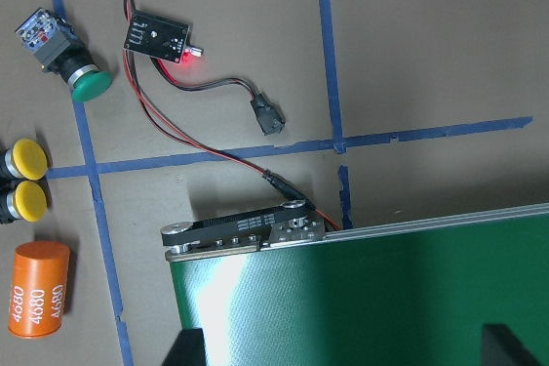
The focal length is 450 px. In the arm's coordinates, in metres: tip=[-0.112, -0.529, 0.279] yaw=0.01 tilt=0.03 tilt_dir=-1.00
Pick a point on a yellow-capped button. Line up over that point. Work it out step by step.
Yellow-capped button: at (29, 197)
Going straight down, the gripper lands at: (314, 194)
Gap right in the picture ≈ -0.265 m
Gap up in the picture ≈ 0.007 m
Picture right, in the arm's axes = (cos(yaw), sin(yaw)) = (cos(0.01), sin(0.01)) = (1.000, 0.010)
Picture up, in the arm's axes = (-sin(yaw), cos(yaw)) = (-0.010, 1.000)
Move = gap right · picture right + gap up · picture up = -0.265 · (1.000, 0.010) + 0.007 · (-0.010, 1.000) = (-0.265, 0.004) m
Goal = tip + move = (-0.112, -0.529) + (-0.265, 0.004) = (-0.377, -0.525) m
Distance to move = √((-0.265)² + 0.004²) = 0.265 m
Already lined up (within 0.02 m)? 0.265 ≥ 0.02, so no
